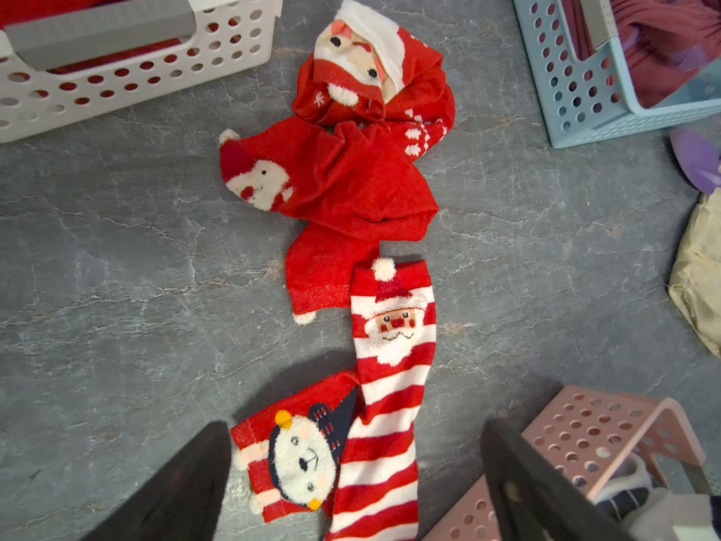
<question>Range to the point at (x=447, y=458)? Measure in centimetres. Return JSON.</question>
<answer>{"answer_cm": 27.8}</answer>
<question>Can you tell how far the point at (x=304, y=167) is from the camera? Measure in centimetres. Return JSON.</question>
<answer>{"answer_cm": 22.6}</answer>
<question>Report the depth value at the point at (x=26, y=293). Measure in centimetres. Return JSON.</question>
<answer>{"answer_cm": 18.7}</answer>
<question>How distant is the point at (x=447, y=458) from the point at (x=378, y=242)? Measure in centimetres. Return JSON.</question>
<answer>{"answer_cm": 19.1}</answer>
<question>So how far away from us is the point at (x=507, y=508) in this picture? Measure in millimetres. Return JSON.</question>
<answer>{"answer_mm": 81}</answer>
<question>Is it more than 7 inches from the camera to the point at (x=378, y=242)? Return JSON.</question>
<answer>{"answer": true}</answer>
